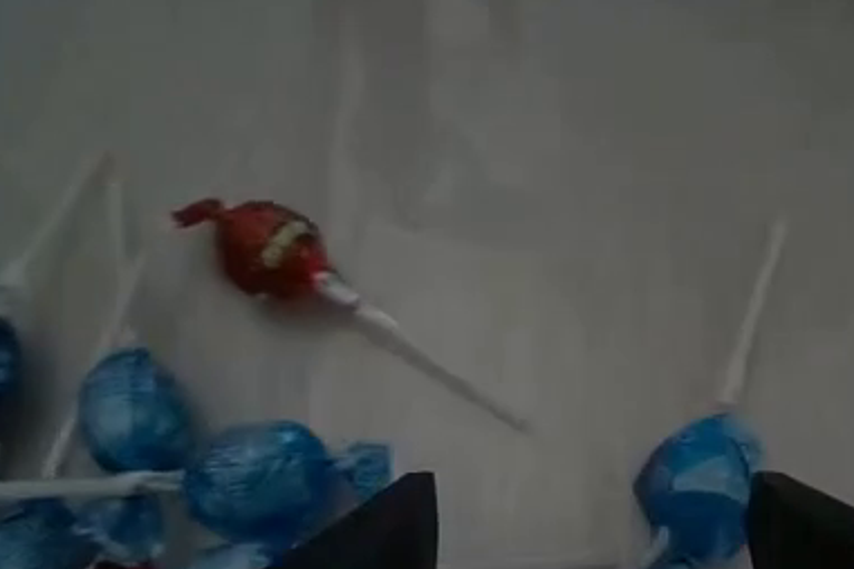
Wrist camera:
The approach-axis offset between the TCP and the blue-wrapped lollipop located at 133,417 is 0.030 m.
The TCP must translate sideways to align with the red candy located at 267,236, by 0.066 m left.
I need to move sideways to line up with the blue-wrapped lollipop located at 133,417, and the move is 0.086 m left.
The forward distance from the fingertips along the gripper's axis to the red candy located at 267,236 is 0.059 m.
